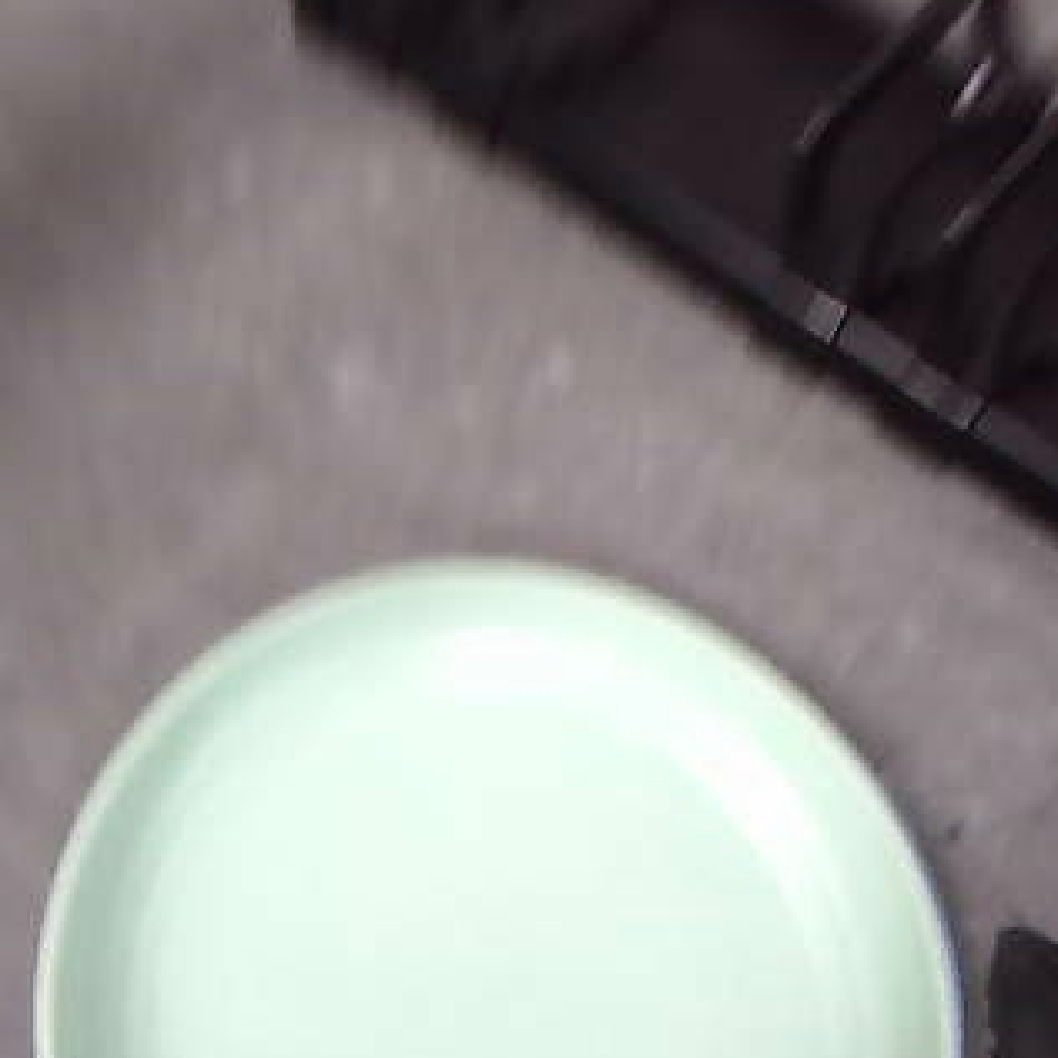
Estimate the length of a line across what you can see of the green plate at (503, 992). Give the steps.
Actual size ≈ 20.8 cm
Edges: (38, 996), (955, 996)
Size in the image = 955 − 38 = 917 px
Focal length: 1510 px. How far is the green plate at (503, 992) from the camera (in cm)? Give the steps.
Distance from the camera = focal length × actual size / size in the image = 1510 × 20.8 / 917 = 34.3 cm
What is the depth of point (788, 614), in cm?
41.4
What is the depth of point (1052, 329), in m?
0.428
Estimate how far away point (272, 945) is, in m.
0.372
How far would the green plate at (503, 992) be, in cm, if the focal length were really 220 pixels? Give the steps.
Distance from the camera = focal length × actual size / size in the image = 220 × 20.8 / 917 = 5.0 cm
